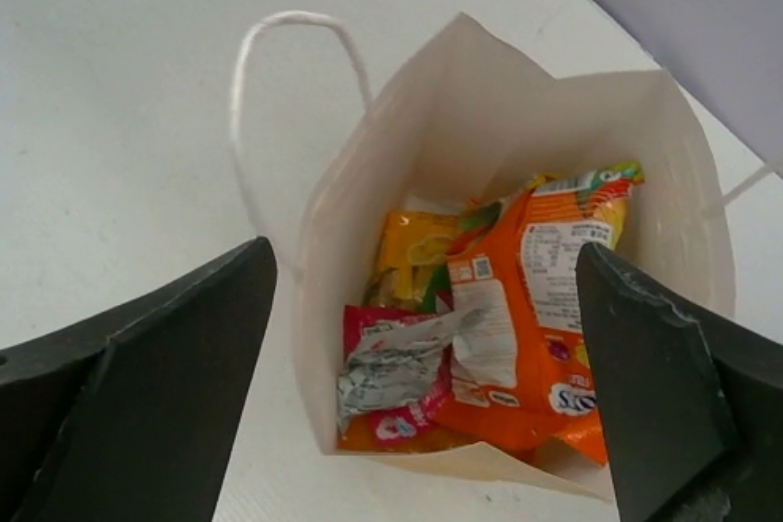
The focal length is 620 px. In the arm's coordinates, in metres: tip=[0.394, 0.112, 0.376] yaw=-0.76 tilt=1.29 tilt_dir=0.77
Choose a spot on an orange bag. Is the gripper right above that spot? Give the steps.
Orange bag: pixel (519, 367)
Going straight down, the gripper lands at: (384, 365)
Offset right in the image ≈ 0.074 m
Offset up in the image ≈ -0.001 m
Image right, in the arm's axes = (cos(yaw), sin(yaw)) = (cos(-0.76), sin(-0.76)) = (0.725, -0.689)
Image up, in the arm's axes = (-sin(yaw), cos(yaw)) = (0.689, 0.725)
Move = offset right × image right + offset up × image up = 0.074 × (0.725, -0.689) + (-0.001) × (0.689, 0.725) = (0.053, -0.052) m
New position = tip + move = (0.394, 0.112) + (0.053, -0.052) = (0.447, 0.060) m
Length of the move = √(0.053² + (-0.052)²) = 0.074 m
Lined up (within 0.02 m)? 0.074 ≥ 0.02, so no
